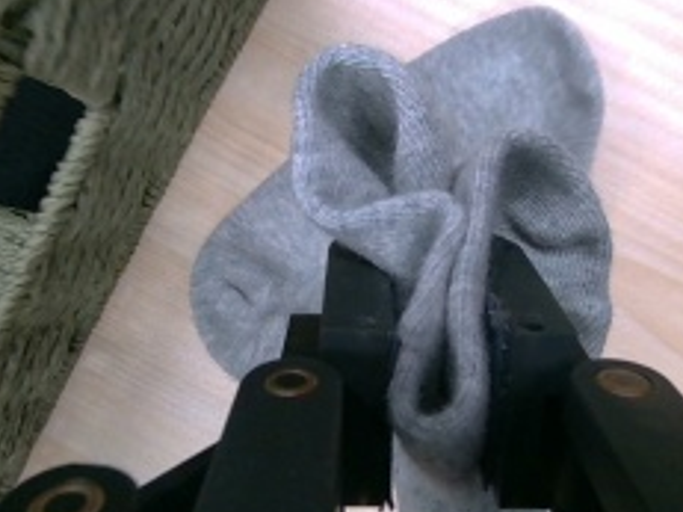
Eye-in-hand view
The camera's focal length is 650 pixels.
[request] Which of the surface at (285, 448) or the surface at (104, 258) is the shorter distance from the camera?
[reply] the surface at (285, 448)
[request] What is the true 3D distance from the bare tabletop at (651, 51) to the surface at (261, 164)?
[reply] 13.8 cm
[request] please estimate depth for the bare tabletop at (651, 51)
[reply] 21.1 cm
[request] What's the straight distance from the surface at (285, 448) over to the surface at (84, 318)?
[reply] 17.1 cm
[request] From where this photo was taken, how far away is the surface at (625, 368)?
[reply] 7.5 cm
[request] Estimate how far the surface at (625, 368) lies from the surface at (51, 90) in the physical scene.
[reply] 17.7 cm
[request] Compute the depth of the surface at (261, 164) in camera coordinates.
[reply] 22.4 cm
